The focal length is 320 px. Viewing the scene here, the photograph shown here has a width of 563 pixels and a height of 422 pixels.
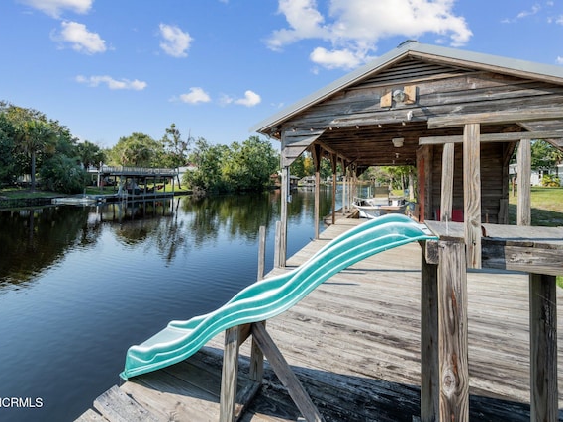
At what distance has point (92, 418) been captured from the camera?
2.96m

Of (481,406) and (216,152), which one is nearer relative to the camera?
(481,406)

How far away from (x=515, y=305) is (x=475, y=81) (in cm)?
401

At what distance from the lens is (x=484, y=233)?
2238 mm

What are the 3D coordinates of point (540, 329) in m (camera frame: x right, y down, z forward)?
(1.74, 0.80, 2.21)

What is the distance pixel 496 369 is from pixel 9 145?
4421 centimetres

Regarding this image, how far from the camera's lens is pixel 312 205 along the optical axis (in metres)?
39.9

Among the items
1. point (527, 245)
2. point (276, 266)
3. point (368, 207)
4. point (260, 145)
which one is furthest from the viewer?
point (260, 145)

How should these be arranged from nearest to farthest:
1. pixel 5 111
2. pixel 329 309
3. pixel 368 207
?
pixel 329 309, pixel 368 207, pixel 5 111

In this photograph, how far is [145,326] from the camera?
7277 mm

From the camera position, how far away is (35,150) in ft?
120

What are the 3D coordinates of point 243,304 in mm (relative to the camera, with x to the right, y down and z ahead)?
(-327, 812, 2752)

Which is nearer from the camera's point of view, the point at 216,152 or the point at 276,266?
the point at 276,266

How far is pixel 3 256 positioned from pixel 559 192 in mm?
31358

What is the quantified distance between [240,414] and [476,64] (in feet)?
21.4

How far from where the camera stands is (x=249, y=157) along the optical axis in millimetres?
59261

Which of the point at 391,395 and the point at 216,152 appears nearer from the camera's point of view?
the point at 391,395

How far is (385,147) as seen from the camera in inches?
516

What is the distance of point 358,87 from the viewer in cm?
694

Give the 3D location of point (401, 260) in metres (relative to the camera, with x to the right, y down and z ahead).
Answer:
(3.14, 1.30, 8.54)

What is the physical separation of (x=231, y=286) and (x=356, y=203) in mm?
11814

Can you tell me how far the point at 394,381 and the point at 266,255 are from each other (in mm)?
10848

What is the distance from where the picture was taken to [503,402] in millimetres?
3034
